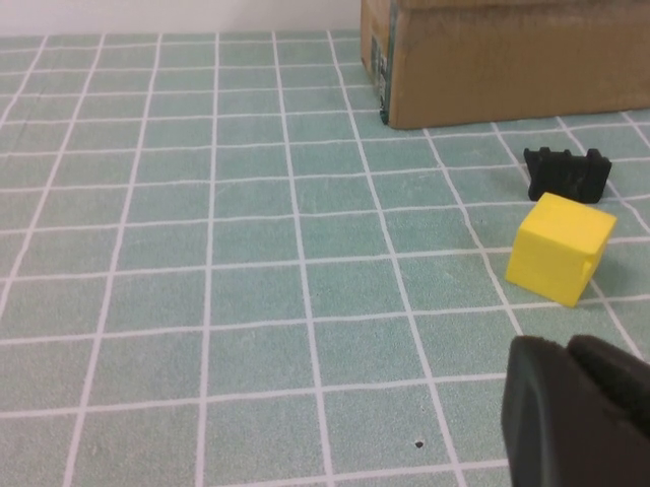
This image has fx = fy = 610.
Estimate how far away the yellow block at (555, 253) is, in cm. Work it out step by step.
Real span: about 5.0 cm
Edge pixels: (538, 294), (577, 202)
Apparent span = sqrt((577 - 538)^2 + (294 - 202)^2) = 100 px
Depth = focal length * real span / apparent span = 610 * 5.0 / 100 = 30.5 cm
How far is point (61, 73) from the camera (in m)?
0.504
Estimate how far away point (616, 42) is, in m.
0.417
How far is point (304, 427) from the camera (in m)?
0.262
